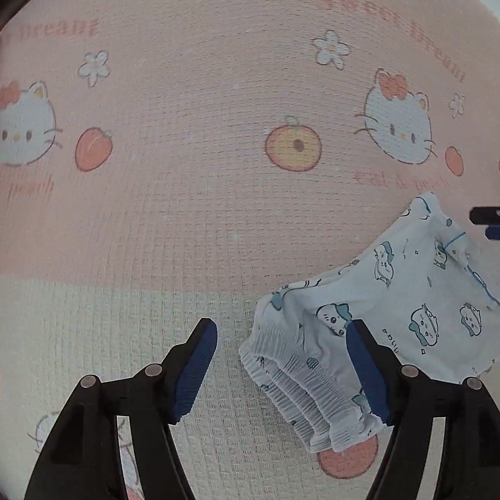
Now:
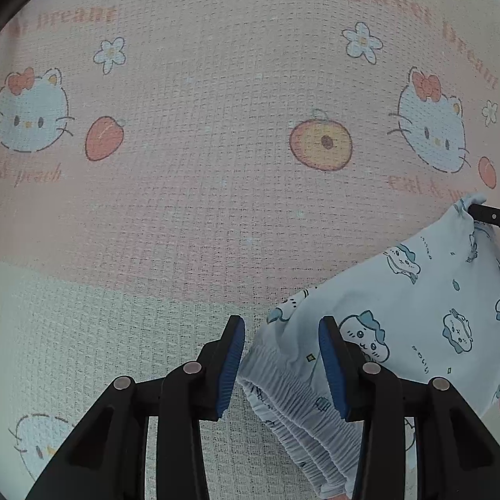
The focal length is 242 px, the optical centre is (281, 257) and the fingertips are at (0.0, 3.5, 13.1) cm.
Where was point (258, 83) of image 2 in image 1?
[235, 93]
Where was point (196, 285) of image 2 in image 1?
[193, 278]
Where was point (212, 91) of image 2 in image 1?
[193, 102]
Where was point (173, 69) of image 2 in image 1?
[155, 81]
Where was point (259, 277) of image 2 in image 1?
[245, 268]
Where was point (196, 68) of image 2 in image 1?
[177, 80]
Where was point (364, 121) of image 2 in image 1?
[332, 124]
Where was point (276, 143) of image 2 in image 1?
[254, 148]
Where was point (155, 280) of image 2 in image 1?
[157, 277]
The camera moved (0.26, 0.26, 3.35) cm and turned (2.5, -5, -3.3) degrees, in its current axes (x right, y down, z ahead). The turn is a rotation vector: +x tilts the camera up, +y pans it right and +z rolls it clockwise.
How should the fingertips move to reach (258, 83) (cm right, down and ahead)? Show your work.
In image 1: (235, 93)
Lens distortion: too large to triangulate
Estimated depth ≈ 20.1 cm
Right of the camera ≈ -2.4 cm
Down from the camera ≈ -17.9 cm
From the fingertips = (right, down, depth) - fingertips = (-2.4, -17.9, 20.1) - (0.0, 3.5, 13.1) = (-2.4, -21.4, 7.0) cm
Is that point where the fingertips would close? no
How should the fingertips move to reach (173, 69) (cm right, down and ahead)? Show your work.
In image 1: (155, 81)
Lens distortion: too large to triangulate
Estimated depth ≈ 18.0 cm
Right of the camera ≈ -11.5 cm
Down from the camera ≈ -20.1 cm
From the fingertips = (right, down, depth) - fingertips = (-11.5, -20.1, 18.0) - (0.0, 3.5, 13.1) = (-11.5, -23.6, 4.9) cm
Is that point where the fingertips would close? no
